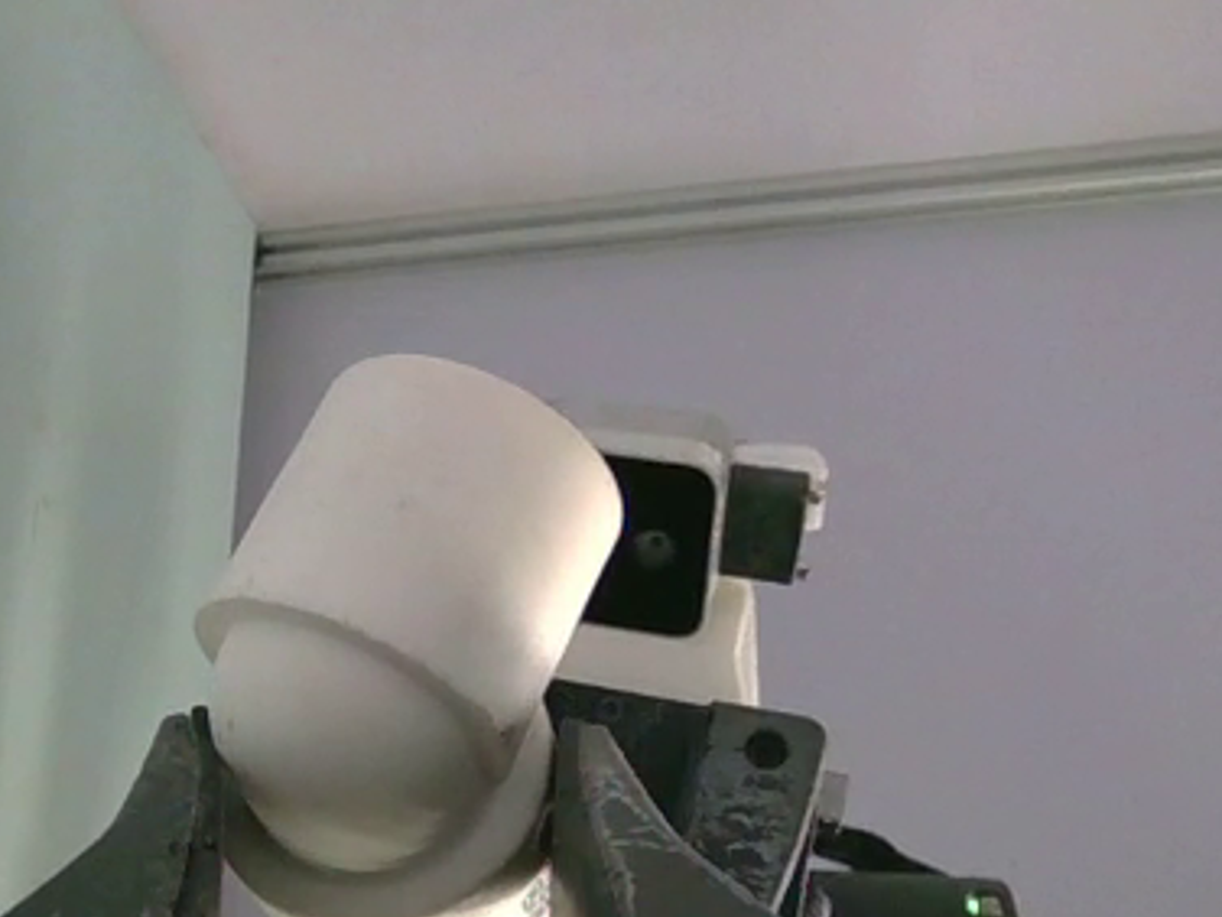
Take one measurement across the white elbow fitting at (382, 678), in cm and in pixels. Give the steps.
Actual span ≈ 3.2 cm
Endpoints: (204, 647), (540, 707)
Apparent span = sqrt((540 - 204)^2 + (707 - 647)^2) = 341 px
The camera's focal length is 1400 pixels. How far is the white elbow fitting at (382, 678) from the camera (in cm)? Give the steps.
Depth = focal length * actual span / apparent span = 1400 * 3.2 / 341 = 13.1 cm
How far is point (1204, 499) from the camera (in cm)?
88.3
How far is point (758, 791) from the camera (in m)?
0.248
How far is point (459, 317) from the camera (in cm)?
102.4
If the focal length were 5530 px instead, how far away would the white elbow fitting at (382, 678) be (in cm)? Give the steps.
Depth = focal length * actual span / apparent span = 5530 * 3.2 / 341 = 51.9 cm
